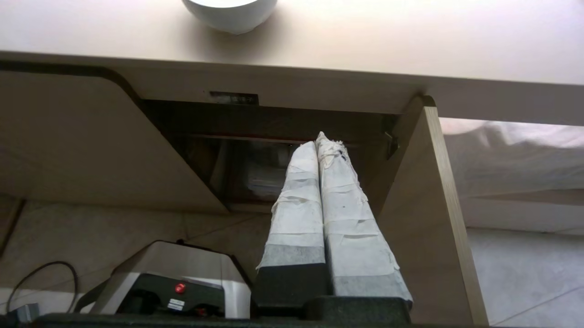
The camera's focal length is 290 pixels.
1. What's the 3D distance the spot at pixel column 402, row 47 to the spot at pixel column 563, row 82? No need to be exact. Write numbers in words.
eighteen centimetres
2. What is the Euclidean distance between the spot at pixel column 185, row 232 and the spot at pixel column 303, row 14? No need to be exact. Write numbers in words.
one hundred six centimetres
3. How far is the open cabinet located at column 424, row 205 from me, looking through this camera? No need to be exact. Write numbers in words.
thirty-seven centimetres
